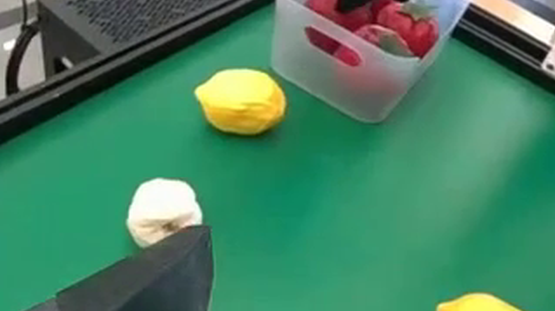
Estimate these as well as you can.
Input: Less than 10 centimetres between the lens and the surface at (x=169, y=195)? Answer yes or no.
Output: No
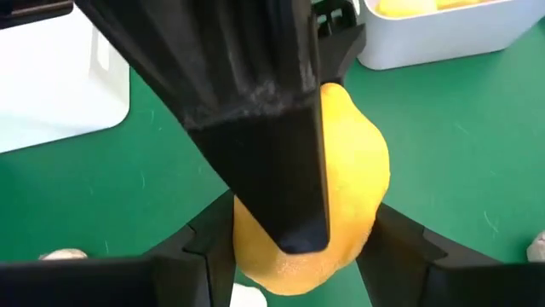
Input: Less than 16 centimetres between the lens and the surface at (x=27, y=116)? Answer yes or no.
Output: No
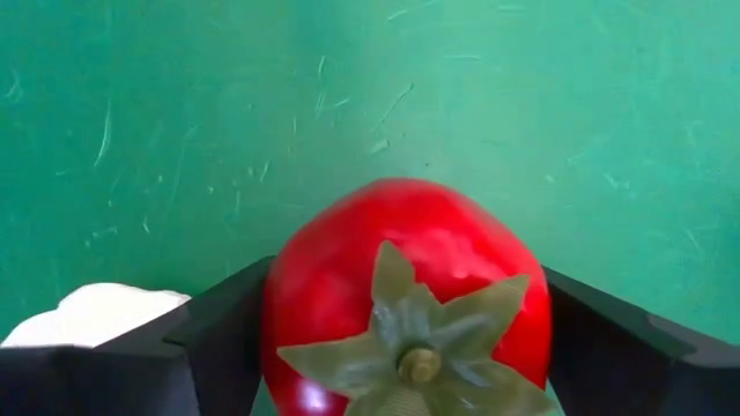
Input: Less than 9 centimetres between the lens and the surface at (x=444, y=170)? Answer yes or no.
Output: No
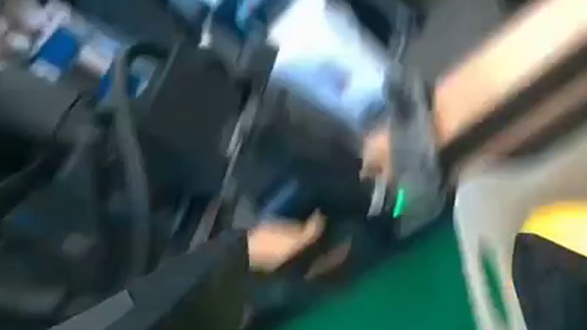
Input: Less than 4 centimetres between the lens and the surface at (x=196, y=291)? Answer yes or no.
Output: No
